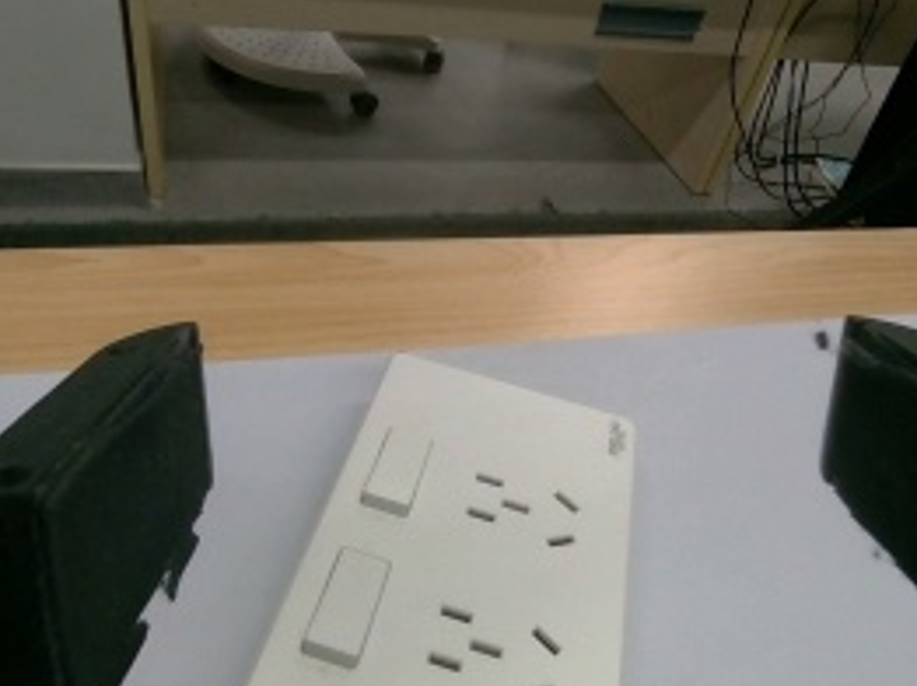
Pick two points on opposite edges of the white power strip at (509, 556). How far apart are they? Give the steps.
True span: about 8.6 cm
Endpoints: (310, 545), (624, 563)
Span in pixels = sqrt((624 - 310)^2 + (563 - 545)^2) = 315 px
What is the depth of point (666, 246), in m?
0.42
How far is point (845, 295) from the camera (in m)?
0.42
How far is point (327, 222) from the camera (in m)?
1.45
